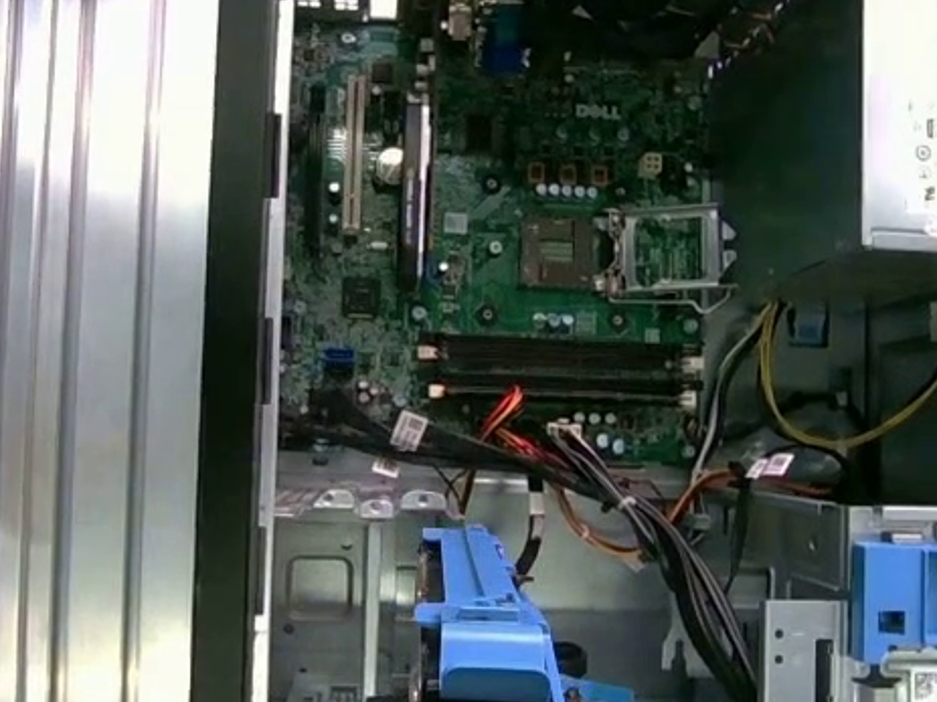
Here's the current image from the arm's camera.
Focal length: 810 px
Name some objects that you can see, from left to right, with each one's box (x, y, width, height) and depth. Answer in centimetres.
1. green motherboard: [281, 24, 437, 441], 45.7 cm
2. black round knob: [555, 641, 34, 39], 31.0 cm

